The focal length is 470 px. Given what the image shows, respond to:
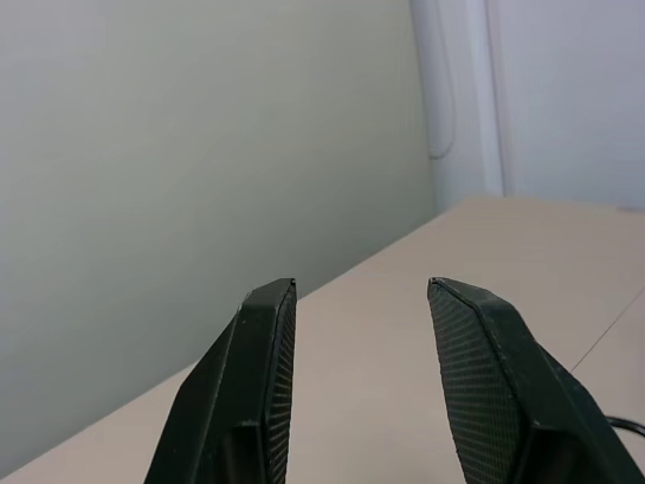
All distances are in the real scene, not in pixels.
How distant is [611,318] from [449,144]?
25.14 inches

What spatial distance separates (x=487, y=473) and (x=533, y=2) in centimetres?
99.6

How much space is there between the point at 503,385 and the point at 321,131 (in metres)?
0.85

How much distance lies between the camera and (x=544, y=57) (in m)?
0.89

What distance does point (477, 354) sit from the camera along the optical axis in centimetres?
7.3

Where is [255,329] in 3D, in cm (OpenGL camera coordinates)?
(-1.1, -1.4, -7.3)

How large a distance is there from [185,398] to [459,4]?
1040mm

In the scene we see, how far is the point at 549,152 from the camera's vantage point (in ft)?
3.14

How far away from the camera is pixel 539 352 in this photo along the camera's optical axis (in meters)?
0.07

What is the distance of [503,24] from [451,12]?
10.5 centimetres

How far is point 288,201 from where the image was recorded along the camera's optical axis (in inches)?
33.87

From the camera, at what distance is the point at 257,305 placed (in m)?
0.08

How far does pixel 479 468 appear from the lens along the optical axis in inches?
2.88

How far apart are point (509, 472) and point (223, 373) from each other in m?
0.04

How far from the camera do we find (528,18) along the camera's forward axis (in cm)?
88.3

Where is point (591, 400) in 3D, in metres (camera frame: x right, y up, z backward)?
(0.037, -0.022, -0.063)

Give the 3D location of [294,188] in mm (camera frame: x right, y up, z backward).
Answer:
(-52, 98, -863)

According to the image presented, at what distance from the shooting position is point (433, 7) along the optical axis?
96.6cm
